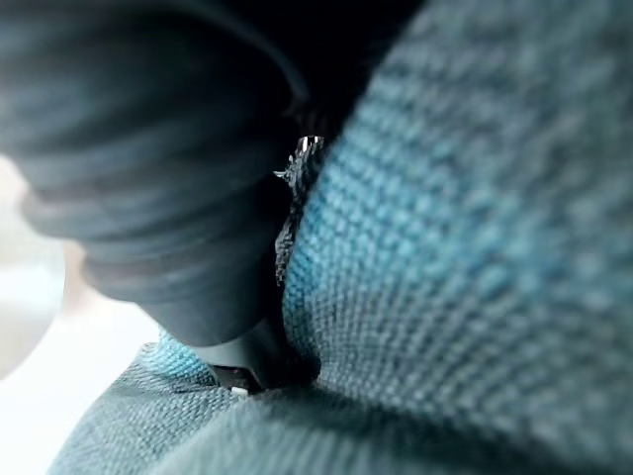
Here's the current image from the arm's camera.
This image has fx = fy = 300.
Tell me how far into the scene the spot at x=262, y=321 sits, measured from the camera. Use mm. Roughly is fine.
=> 62 mm
farther from camera: the spot at x=75, y=82 or the spot at x=183, y=330?
=> the spot at x=183, y=330
At what distance from the camera does the spot at x=393, y=332 appear (mm)? Roughly is fine.
=> 45 mm
